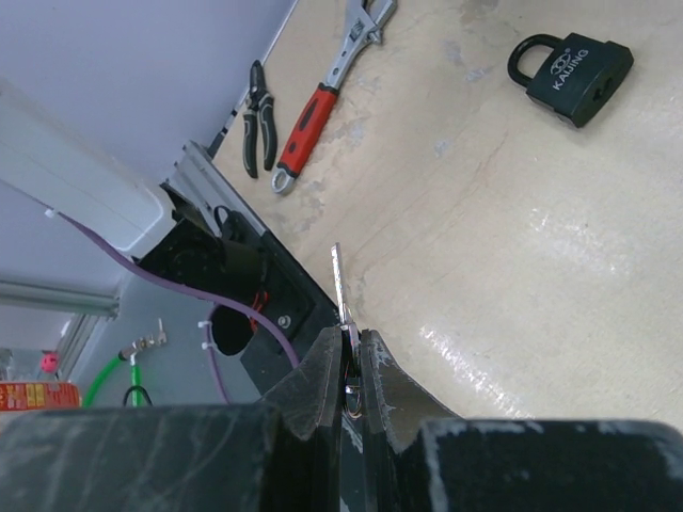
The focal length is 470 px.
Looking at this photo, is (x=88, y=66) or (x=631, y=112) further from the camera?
(x=88, y=66)

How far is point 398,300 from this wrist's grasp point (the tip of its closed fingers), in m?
0.27

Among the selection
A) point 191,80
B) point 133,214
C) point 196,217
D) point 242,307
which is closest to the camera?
point 133,214

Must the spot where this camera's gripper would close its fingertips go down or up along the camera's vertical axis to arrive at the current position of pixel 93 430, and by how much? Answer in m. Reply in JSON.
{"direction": "up", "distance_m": 0.016}

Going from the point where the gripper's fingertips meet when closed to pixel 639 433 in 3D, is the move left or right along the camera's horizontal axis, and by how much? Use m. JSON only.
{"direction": "right", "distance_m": 0.017}

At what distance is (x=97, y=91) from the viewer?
612 millimetres

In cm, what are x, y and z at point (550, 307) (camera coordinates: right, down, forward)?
(14.8, 3.7, 32.2)

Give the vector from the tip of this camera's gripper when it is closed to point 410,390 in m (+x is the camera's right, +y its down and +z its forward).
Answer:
(0.009, -0.002, -0.058)

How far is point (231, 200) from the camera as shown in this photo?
0.61 metres

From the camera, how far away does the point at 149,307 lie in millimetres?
690

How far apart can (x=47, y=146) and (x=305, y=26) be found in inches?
14.73

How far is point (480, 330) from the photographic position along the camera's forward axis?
0.35m

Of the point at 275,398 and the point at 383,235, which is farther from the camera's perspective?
the point at 383,235

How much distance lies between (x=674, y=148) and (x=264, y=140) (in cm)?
43.2

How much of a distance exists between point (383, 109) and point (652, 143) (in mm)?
248

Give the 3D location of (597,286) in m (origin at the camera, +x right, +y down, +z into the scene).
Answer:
(0.172, 0.020, 0.304)

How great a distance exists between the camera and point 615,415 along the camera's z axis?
282 millimetres

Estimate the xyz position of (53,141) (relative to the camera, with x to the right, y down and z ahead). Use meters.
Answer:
(-0.201, -0.080, 0.331)

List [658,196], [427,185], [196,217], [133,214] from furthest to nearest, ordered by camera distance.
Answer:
[196,217], [427,185], [133,214], [658,196]

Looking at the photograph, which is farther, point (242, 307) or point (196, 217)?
point (242, 307)

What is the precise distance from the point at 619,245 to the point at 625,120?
0.09 metres

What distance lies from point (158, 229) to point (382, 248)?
199 mm

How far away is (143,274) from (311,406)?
38.1 centimetres

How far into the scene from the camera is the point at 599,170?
31.9 cm

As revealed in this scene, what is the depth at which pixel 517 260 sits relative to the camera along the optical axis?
0.34 metres

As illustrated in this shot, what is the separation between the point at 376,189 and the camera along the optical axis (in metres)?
0.46

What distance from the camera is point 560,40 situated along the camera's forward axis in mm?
350
